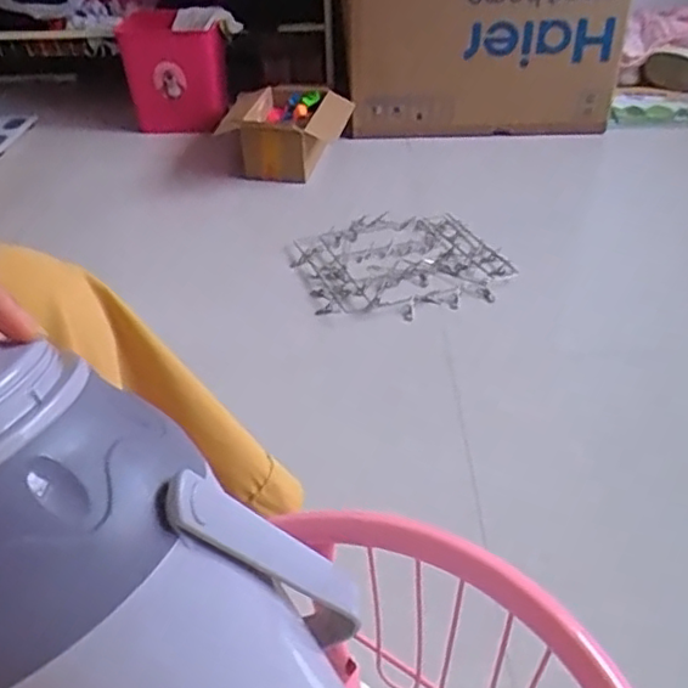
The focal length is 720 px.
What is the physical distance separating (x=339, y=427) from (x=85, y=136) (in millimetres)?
1223

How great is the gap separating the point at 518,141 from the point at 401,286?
784 millimetres

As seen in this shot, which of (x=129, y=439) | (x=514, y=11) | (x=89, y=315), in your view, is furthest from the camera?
(x=514, y=11)

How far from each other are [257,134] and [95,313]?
116.8 cm

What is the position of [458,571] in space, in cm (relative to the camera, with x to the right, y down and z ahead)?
(6.3, 12.5, 39.5)

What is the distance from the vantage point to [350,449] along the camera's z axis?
3.760 feet

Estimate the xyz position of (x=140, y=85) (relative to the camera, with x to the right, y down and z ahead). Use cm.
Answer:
(-51.9, -65.8, 184.0)

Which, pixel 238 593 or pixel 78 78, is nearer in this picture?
pixel 238 593

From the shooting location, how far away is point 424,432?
109.6 cm

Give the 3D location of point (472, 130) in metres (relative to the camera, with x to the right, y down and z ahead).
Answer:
(0.331, -0.551, 1.865)

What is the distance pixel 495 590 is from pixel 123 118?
1803mm

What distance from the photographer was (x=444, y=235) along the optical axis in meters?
1.35

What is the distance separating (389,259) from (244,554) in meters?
1.07

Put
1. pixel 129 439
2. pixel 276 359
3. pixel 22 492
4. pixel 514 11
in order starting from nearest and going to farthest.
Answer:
pixel 22 492
pixel 129 439
pixel 276 359
pixel 514 11

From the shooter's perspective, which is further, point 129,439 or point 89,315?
point 89,315

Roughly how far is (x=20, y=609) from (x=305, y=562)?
132 millimetres

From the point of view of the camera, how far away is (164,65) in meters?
1.78

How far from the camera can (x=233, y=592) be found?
0.29 metres

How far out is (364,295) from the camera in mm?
1216

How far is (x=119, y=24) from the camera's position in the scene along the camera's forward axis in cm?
185.3

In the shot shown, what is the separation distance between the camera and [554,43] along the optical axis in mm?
1681

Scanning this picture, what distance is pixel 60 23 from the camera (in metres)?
1.92

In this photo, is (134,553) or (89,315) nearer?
(134,553)
